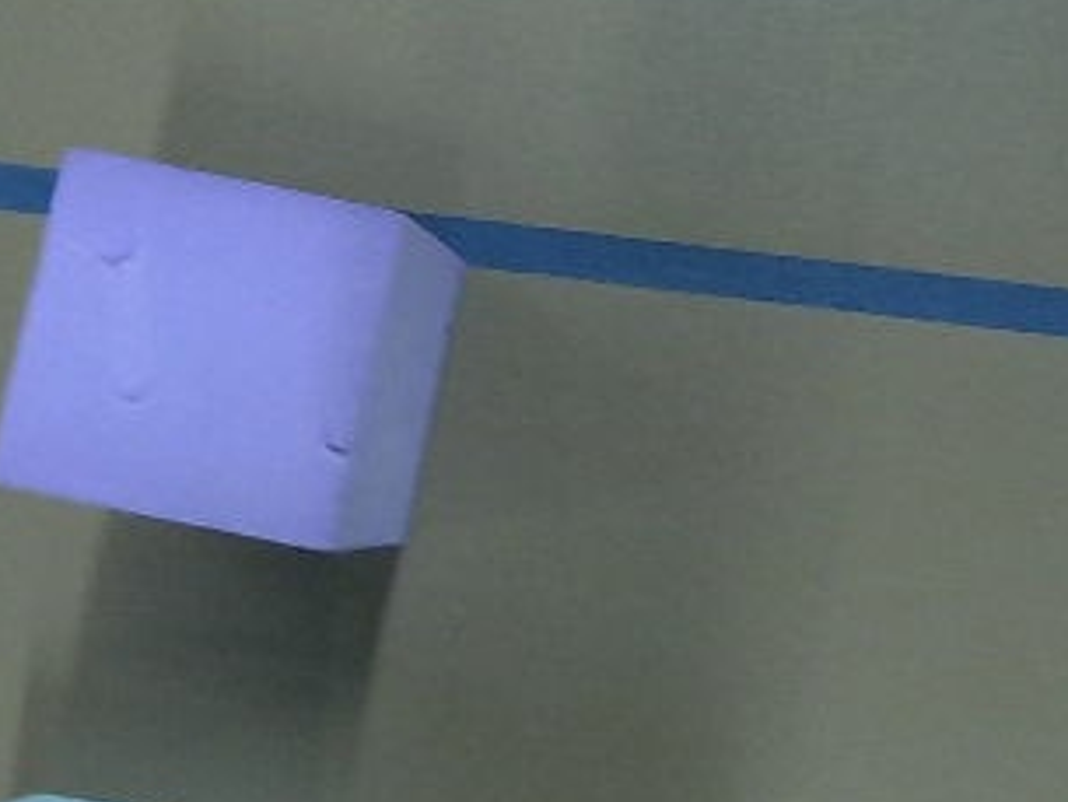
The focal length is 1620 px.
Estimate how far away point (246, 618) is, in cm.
33.5
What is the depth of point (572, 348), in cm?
33.6
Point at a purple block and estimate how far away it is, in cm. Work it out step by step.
Location: (225, 369)
Edges: (195, 525), (262, 188)
Size in the image = sqrt((262 - 195)^2 + (525 - 188)^2) = 344 px
Real size ≈ 5.9 cm
Depth = focal length * real size / size in the image = 1620 * 5.9 / 344 = 27.8 cm
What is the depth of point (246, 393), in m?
0.277
